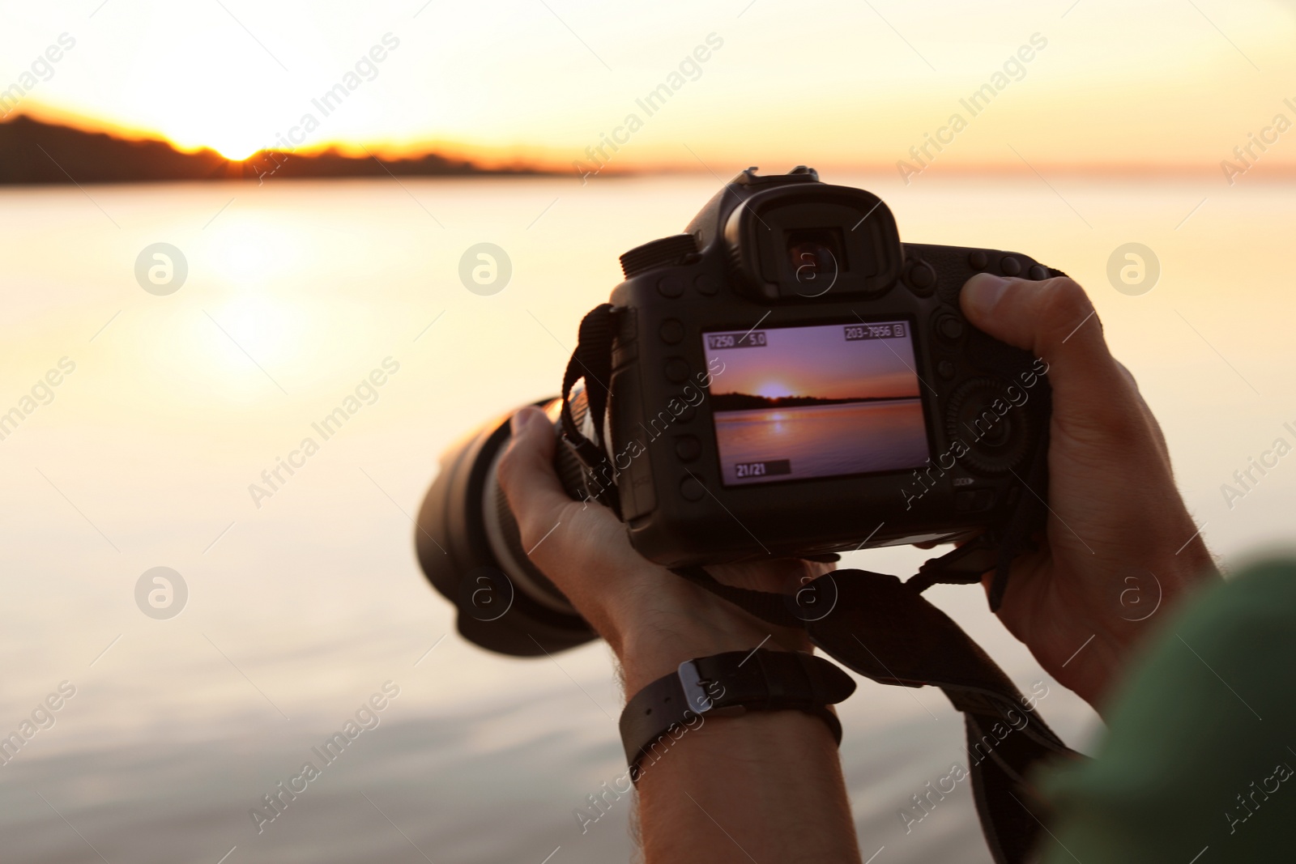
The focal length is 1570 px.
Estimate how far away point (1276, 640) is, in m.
0.268
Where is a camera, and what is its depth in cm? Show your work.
Position in the image: (758, 404)
Edges: (421, 544), (1054, 274)
Apparent size = √((1054 − 421)² + (544 − 274)²) = 688 px
Physical size ≈ 20.7 cm
Depth = focal length × physical size ÷ apparent size = 1570 × 20.7 ÷ 688 = 47.2 cm
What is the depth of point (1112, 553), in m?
0.498
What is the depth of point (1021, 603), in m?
0.551
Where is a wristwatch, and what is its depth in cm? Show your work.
Position in the image: (729, 695)
Edges: (620, 725), (840, 670)
Apparent size = √((840 − 620)² + (725 − 670)²) = 227 px
Physical size ≈ 6.5 cm
Depth = focal length × physical size ÷ apparent size = 1570 × 6.5 ÷ 227 = 45.0 cm
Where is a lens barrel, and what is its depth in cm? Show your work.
Position in the image: (492, 552)
Edges: (464, 440), (524, 656)
Apparent size = √((524 − 464)² + (656 − 440)²) = 224 px
Physical size ≈ 8.6 cm
Depth = focal length × physical size ÷ apparent size = 1570 × 8.6 ÷ 224 = 60.3 cm
